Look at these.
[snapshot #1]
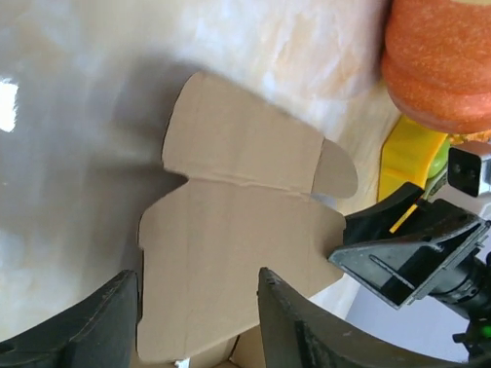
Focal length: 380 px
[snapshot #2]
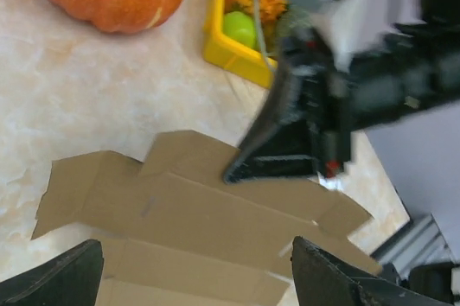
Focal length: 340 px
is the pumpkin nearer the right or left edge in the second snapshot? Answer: Left
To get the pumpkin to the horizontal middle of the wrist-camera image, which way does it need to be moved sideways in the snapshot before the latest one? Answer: Left
